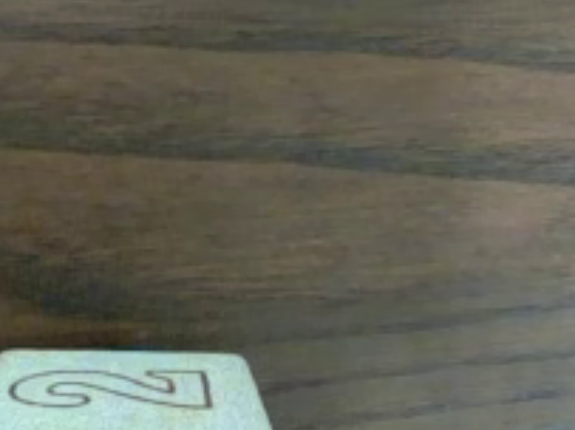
Input: I'd like the distance from the camera to the spot at column 329, row 247. (in cm)
Output: 12.1
Input: Range to the spot at column 43, row 335 (cm)?
Output: 11.1
Input: Which is further off, the spot at column 553, row 250 or the spot at column 1, row 224?
Output: spot at column 553, row 250
Input: Where along the depth axis is the spot at column 69, row 289, counting from the camera (cm)?
Output: 11.1
Input: From where this photo was taken, how far away is the spot at column 485, row 386 (cm)?
Output: 12.7
